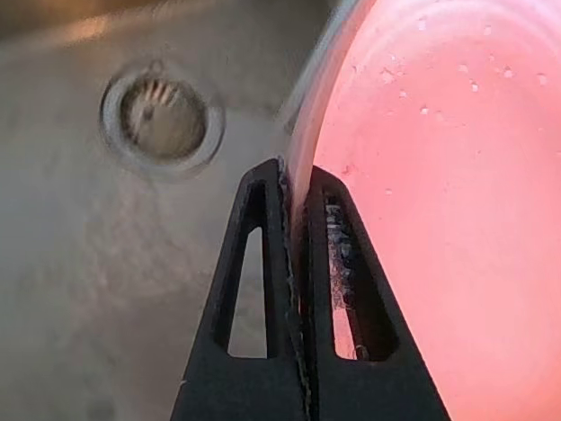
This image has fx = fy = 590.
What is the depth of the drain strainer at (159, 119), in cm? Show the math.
True size: about 11.2 cm
Opposite edges: (109, 83), (211, 156)
Size in pixels = sqrt((211 - 109)^2 + (156 - 83)^2) = 125 px
Distance = focal length * true size / size in pixels = 590 * 11.2 / 125 = 52.9 cm
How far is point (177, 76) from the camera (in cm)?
54.8
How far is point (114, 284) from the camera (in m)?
0.485
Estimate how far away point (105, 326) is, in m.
0.474
